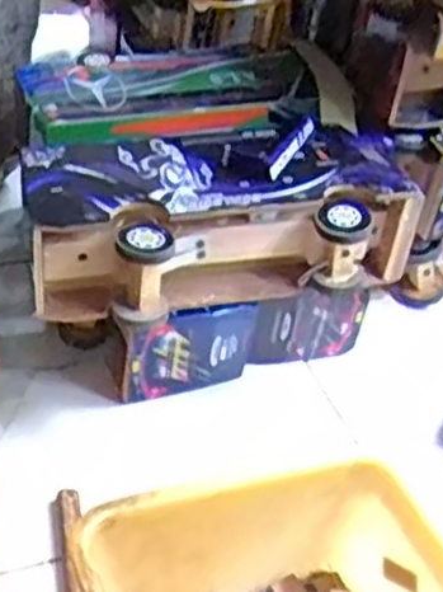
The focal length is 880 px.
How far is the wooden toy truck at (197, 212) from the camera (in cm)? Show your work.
Endpoints: (22, 192), (423, 195)
Physical size ≈ 40.2 cm
Apparent size = √((423 - 22)² + (195 - 192)²) = 401 px
Depth = focal length × physical size / apparent size = 880 × 40.2 / 401 = 88.2 cm
